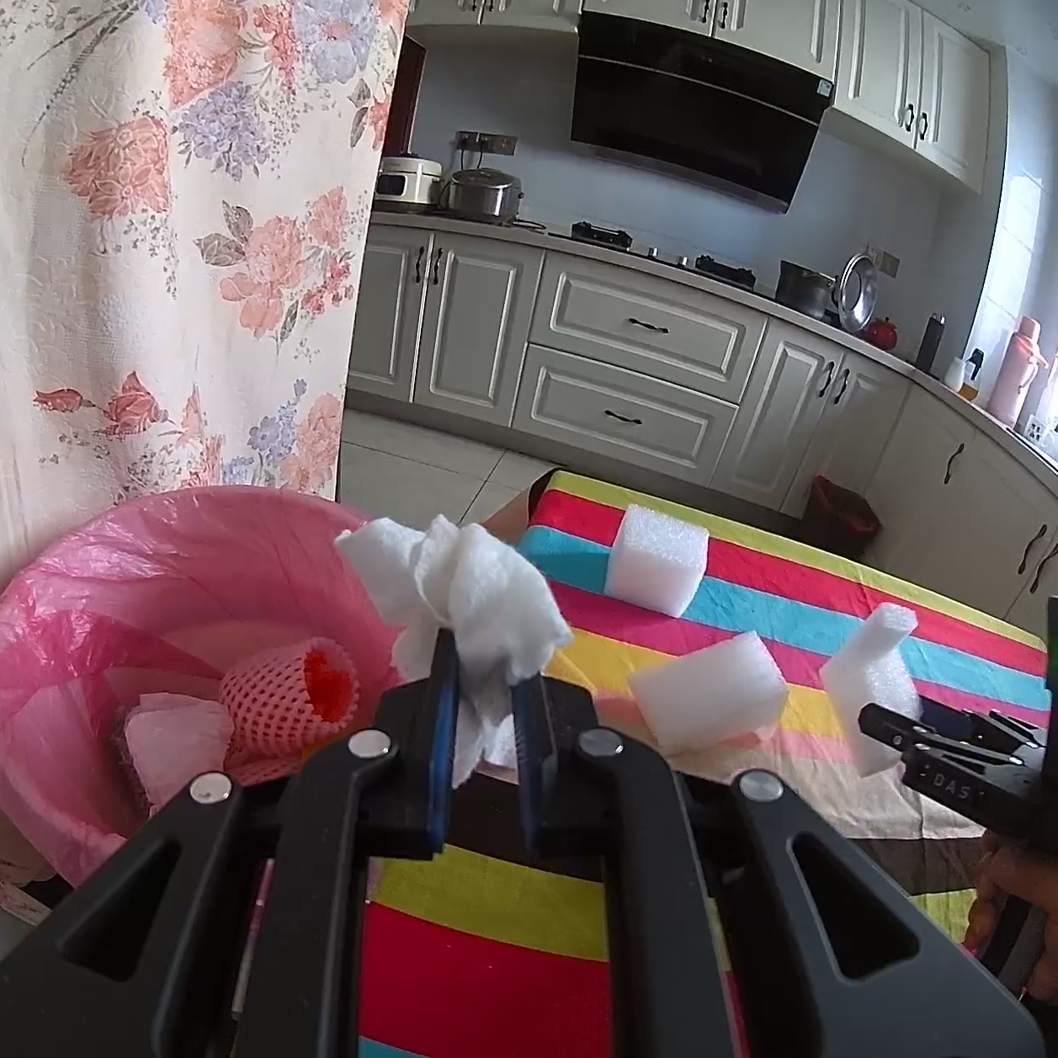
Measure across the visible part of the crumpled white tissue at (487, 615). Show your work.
Real size ≈ 4.3 cm
Opposite edges: (392, 663), (548, 586)
Size in pixels = √((548 - 392)² + (663 - 586)²) = 174 px
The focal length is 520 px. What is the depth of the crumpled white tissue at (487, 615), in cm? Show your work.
Distance from the camera = focal length · real size / size in pixels = 520 · 4.3 / 174 = 12.9 cm
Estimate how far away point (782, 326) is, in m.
1.372
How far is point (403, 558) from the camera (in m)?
0.127
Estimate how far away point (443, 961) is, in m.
0.166
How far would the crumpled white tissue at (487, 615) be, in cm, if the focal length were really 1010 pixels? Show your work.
Distance from the camera = focal length · real size / size in pixels = 1010 · 4.3 / 174 = 25.0 cm
